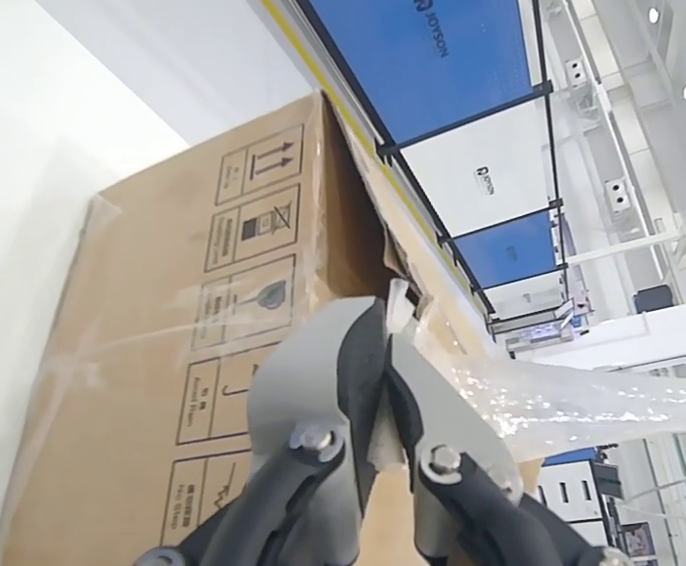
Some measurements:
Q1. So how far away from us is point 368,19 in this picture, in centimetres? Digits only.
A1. 241.5

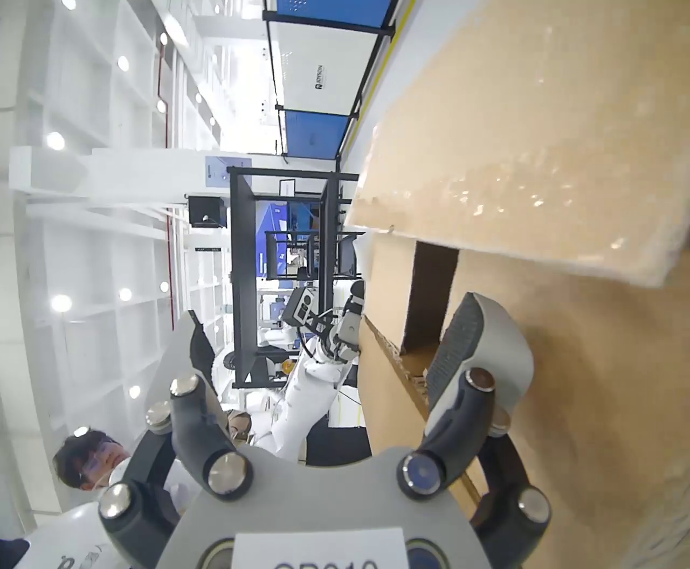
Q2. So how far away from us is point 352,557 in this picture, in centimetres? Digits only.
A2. 5.3

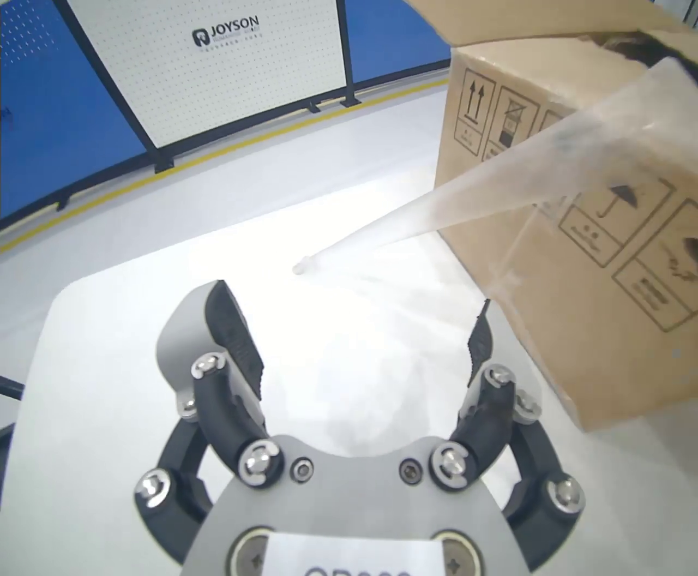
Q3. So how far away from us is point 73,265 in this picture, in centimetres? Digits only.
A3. 122.4

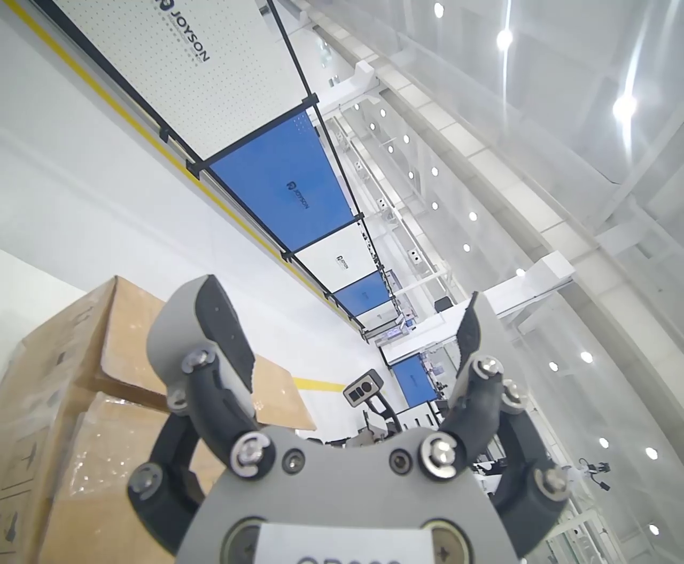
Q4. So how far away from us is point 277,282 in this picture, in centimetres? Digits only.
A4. 273.7

